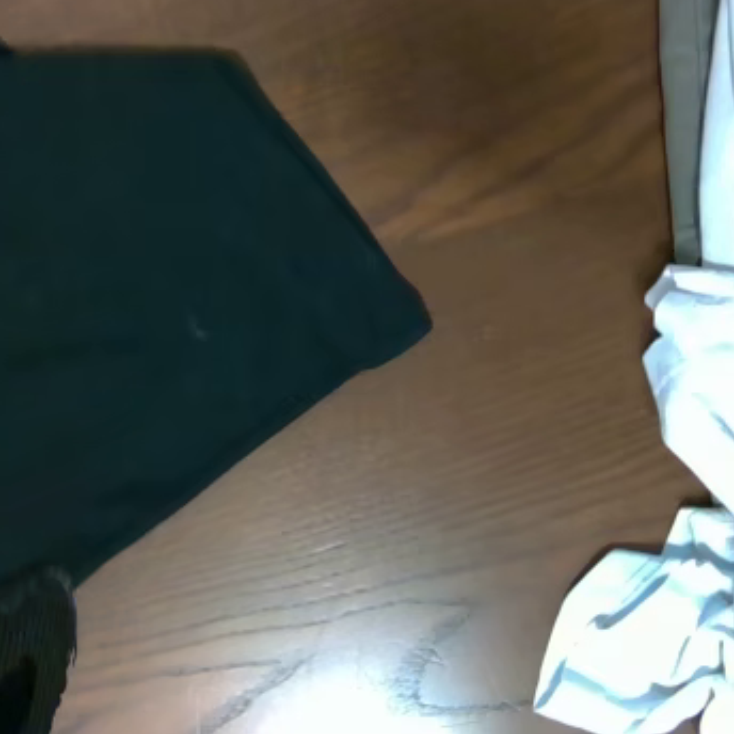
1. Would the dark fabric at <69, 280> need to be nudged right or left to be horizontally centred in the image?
right
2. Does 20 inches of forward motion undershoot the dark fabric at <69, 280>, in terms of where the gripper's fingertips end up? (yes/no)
no
